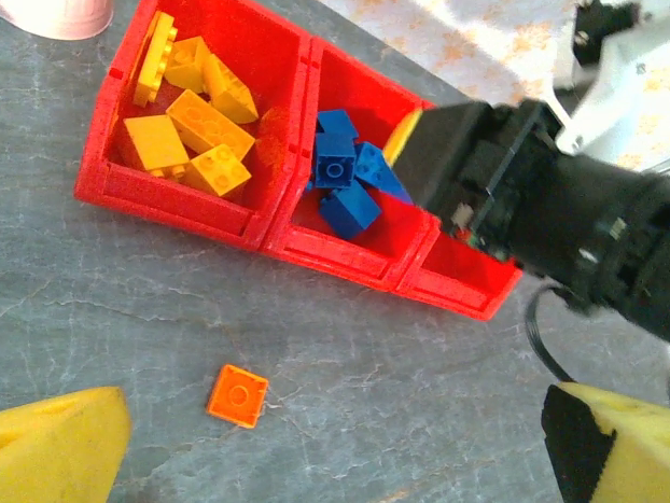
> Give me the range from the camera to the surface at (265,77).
365 millimetres
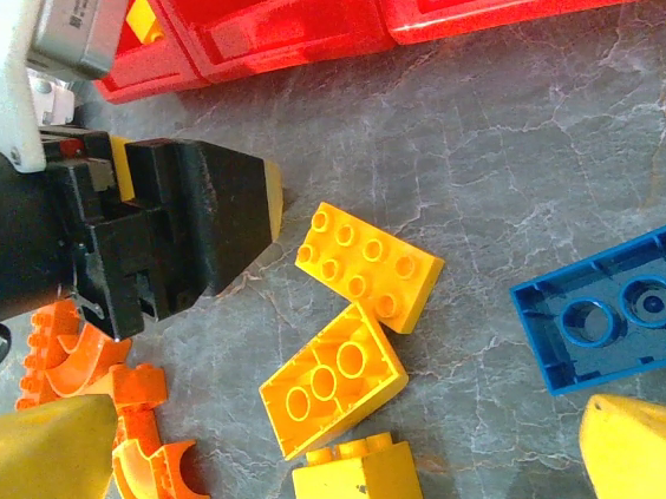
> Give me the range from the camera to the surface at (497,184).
166 millimetres
